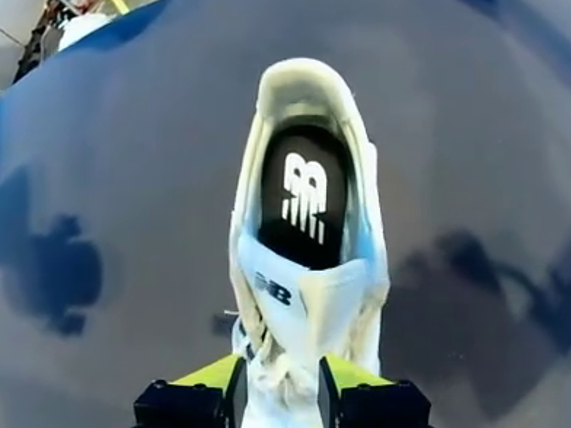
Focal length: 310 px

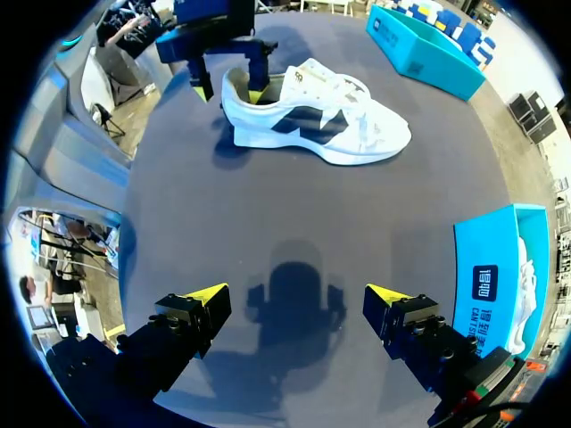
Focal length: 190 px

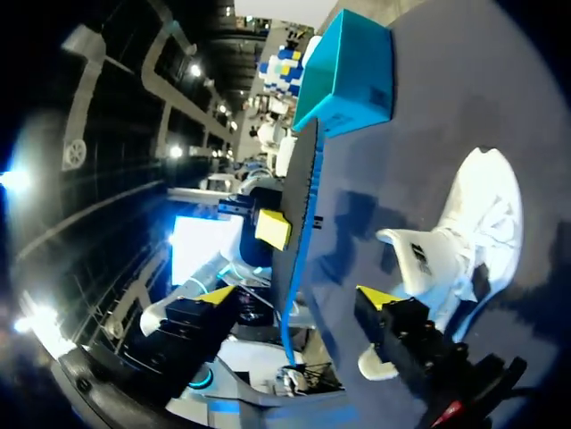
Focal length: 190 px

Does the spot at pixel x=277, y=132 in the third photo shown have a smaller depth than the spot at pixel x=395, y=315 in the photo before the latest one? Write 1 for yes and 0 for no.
0

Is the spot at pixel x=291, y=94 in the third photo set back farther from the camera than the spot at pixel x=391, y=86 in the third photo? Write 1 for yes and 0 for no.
1

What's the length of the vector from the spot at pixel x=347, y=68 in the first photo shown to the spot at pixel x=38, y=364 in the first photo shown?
49.7 cm.

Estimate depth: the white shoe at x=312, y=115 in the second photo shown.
20.8 cm.

